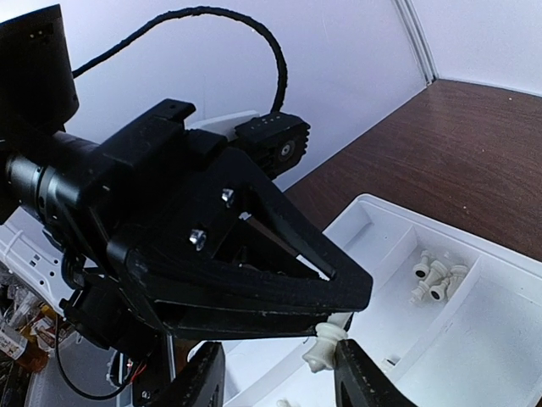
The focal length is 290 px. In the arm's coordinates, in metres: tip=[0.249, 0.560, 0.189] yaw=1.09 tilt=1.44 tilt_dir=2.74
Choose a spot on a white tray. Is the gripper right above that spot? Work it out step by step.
White tray: at (469, 349)
Going straight down, the gripper lands: below the picture
Error right in the picture ≈ 0.083 m
Error up in the picture ≈ 0.035 m
Picture right, in the arm's axes = (cos(yaw), sin(yaw)) = (cos(1.09), sin(1.09)) = (0.462, 0.887)
Picture up, in the arm's axes = (-sin(yaw), cos(yaw)) = (-0.887, 0.462)
Move = error right * picture right + error up * picture up = 0.083 * (0.462, 0.887) + 0.035 * (-0.887, 0.462) = (0.007, 0.090) m
Goal = tip + move = (0.249, 0.560) + (0.007, 0.090) = (0.256, 0.650) m
Length of the move = sqrt(0.007^2 + 0.090^2) = 0.090 m
Lined up (within 0.02 m)? 0.090 >= 0.02, so no
